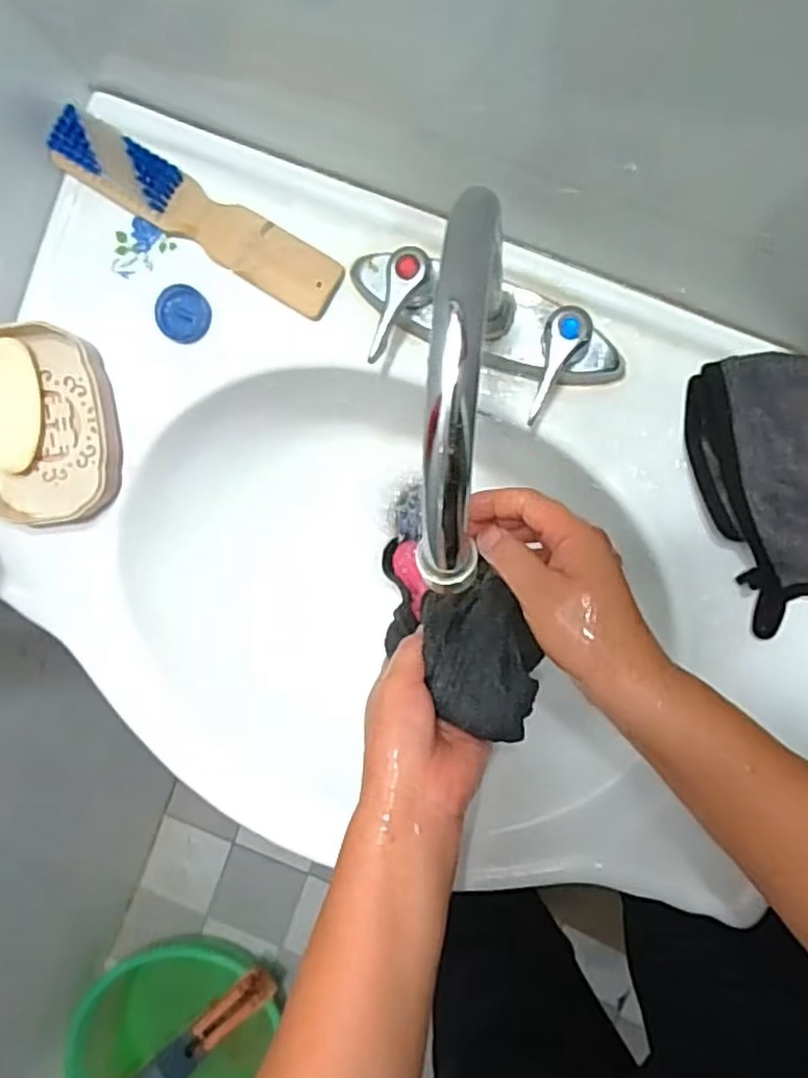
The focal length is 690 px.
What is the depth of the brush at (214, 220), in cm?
45.4
